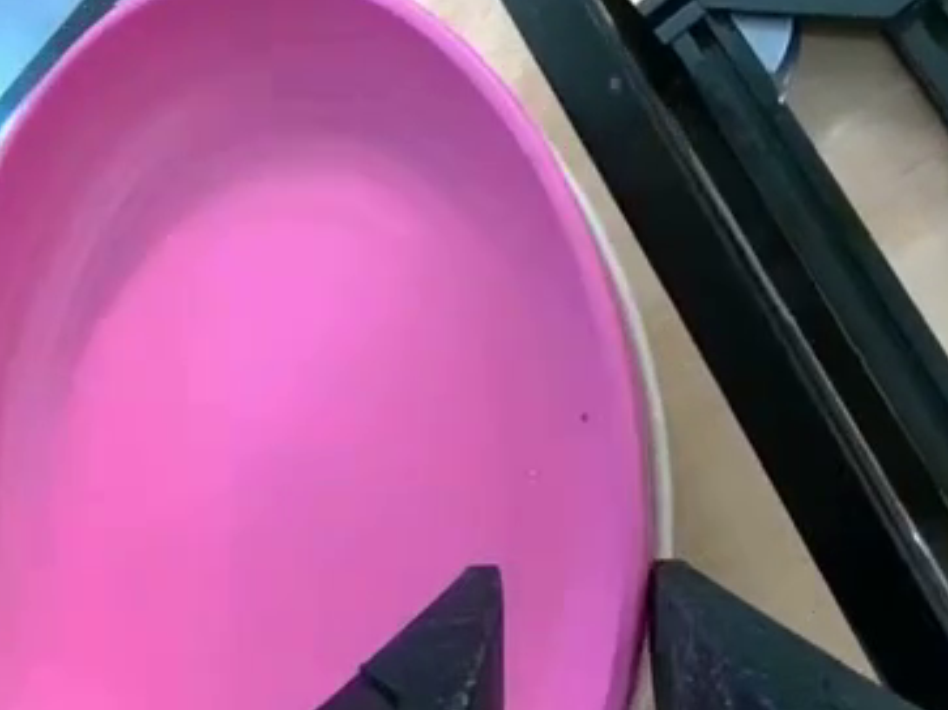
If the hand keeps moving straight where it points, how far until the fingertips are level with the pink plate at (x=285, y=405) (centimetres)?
The pink plate at (x=285, y=405): 8.1cm.
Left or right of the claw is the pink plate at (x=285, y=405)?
Left for the pink plate at (x=285, y=405).
